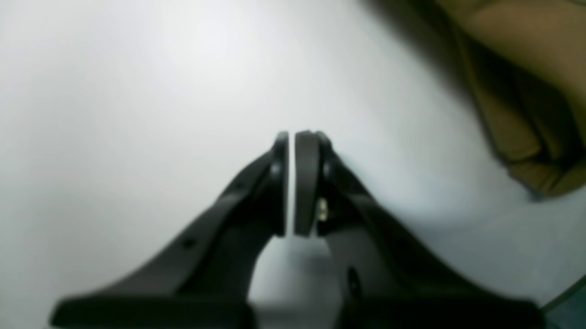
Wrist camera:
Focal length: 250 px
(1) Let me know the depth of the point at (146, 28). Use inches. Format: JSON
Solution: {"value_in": 5.2}
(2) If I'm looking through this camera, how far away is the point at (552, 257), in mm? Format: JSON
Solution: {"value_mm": 164}
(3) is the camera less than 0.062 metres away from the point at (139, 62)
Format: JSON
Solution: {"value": false}
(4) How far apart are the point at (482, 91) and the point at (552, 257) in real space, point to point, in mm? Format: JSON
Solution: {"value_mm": 128}
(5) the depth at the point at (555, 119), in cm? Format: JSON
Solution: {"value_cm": 13.2}
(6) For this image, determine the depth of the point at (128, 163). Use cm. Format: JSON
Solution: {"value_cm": 14.5}
